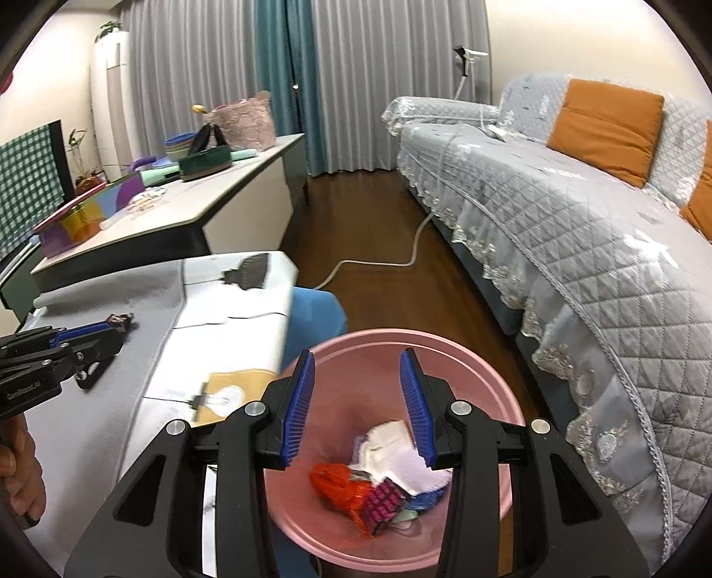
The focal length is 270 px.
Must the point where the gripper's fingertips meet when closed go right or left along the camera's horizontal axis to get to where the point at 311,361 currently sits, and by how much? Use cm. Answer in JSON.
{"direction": "left", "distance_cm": 2.0}

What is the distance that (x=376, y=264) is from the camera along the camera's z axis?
0.939 m

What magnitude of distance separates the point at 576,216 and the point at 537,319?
0.667ft

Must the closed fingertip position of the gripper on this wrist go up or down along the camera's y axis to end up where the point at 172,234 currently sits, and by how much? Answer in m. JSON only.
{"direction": "up", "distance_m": 0.111}

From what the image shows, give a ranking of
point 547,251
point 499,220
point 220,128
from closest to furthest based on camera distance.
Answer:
point 547,251, point 499,220, point 220,128

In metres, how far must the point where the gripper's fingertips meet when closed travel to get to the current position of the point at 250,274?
0.223

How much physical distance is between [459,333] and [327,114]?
1.844m

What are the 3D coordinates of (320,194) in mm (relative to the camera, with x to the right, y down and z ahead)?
(-219, -597, 1606)

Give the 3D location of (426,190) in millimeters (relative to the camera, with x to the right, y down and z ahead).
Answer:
(281, -406, 1015)

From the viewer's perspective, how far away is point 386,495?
0.275 metres

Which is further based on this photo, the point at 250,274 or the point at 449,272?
the point at 449,272

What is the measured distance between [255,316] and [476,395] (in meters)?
0.249

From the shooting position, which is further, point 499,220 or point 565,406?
point 499,220

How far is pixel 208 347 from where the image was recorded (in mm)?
239

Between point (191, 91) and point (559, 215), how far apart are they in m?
2.472

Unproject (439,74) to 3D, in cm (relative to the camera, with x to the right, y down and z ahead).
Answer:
(65.1, -168.0, 154.2)

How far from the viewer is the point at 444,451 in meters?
0.063

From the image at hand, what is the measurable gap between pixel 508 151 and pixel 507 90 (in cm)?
118.6

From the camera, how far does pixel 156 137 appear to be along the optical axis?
1.599 meters

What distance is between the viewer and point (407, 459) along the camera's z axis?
33.8cm

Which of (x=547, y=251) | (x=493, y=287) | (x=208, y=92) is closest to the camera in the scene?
(x=547, y=251)

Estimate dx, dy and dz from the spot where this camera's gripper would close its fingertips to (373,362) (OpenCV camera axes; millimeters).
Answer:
(20, 48, 192)

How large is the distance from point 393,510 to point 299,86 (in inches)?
89.16

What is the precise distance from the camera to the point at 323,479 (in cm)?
30.5

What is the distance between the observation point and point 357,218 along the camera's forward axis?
1.271m

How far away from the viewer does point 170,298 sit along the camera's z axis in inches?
11.92

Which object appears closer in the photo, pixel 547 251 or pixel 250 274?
pixel 250 274
